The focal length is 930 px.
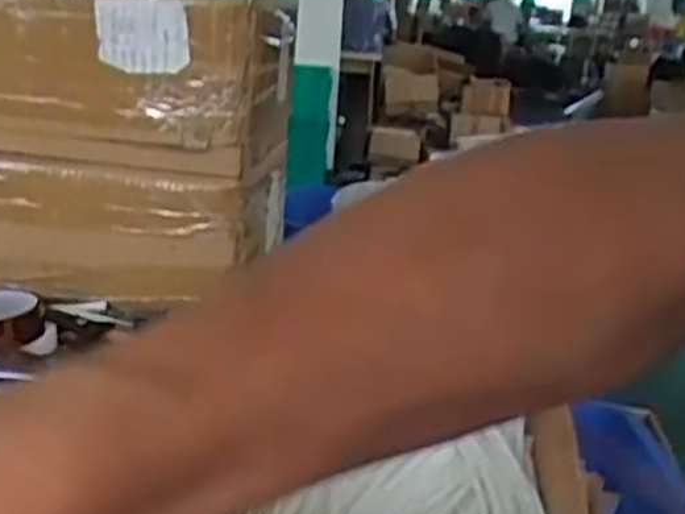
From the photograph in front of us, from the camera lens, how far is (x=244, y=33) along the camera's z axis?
3.319ft

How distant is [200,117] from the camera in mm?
1019

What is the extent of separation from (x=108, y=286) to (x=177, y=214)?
12.1cm

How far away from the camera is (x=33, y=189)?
1.062 meters

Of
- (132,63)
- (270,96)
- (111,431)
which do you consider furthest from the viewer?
(270,96)

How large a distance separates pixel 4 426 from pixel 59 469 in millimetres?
12

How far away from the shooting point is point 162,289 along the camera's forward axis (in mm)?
1088

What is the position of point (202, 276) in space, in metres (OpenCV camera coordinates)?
(-0.162, 0.022, 1.070)

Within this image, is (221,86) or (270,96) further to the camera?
(270,96)

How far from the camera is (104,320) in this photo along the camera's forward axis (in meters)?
1.022

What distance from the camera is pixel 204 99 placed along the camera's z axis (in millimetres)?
1018

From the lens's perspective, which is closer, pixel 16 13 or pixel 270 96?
pixel 16 13

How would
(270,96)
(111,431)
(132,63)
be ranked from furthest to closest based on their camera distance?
(270,96)
(132,63)
(111,431)

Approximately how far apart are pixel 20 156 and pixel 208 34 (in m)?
0.263

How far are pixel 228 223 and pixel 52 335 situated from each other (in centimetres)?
22.5

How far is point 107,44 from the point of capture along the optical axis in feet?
3.311

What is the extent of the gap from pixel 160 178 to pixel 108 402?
2.935ft

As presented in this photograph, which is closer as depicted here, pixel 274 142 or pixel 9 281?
pixel 9 281

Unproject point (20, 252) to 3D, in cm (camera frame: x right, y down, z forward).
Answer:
(-37.4, -0.5, 107.8)

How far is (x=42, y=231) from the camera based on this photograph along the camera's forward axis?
1063 mm

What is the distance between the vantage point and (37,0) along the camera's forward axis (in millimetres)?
1036

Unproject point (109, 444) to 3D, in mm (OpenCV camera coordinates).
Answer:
(-43, 35, 170)

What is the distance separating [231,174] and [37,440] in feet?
2.877
